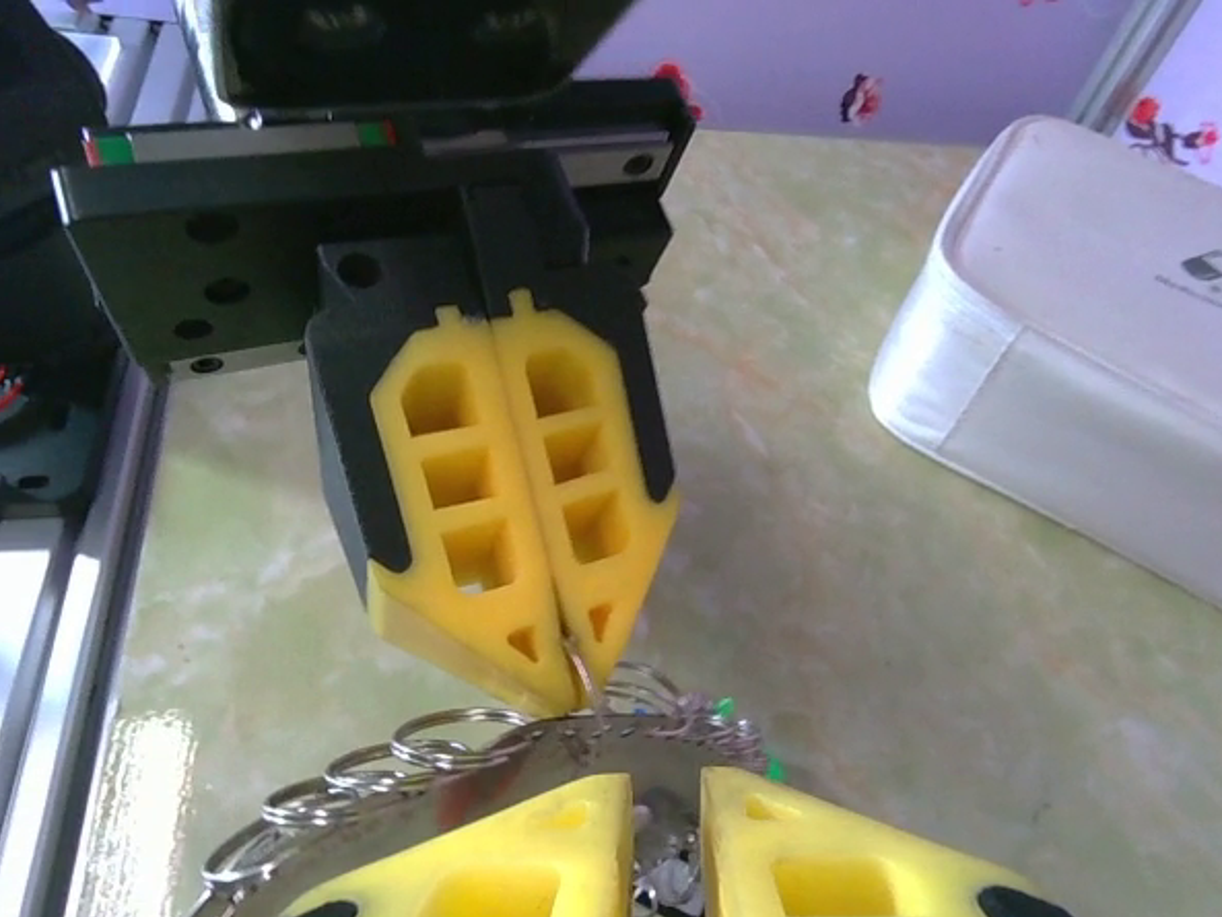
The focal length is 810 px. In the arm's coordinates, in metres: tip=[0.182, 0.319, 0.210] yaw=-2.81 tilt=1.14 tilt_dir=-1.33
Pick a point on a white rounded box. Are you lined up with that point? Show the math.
White rounded box: pixel (1093, 351)
Going straight down, the gripper lands: below the image
Error right in the image ≈ 0.216 m
Error up in the image ≈ 0.242 m
Image right, in the arm's axes = (cos(yaw), sin(yaw)) = (cos(-2.81), sin(-2.81)) = (-0.946, -0.326)
Image up, in the arm's axes = (-sin(yaw), cos(yaw)) = (0.326, -0.946)
Move = error right * image right + error up * image up = 0.216 * (-0.946, -0.326) + 0.242 * (0.326, -0.946) = (-0.125, -0.299) m
Target = tip + move = (0.182, 0.319) + (-0.125, -0.299) = (0.057, 0.020) m
Distance to move = sqrt((-0.125)^2 + (-0.299)^2) = 0.324 m
Lined up (within 0.02 m)? 0.324 >= 0.02, so no
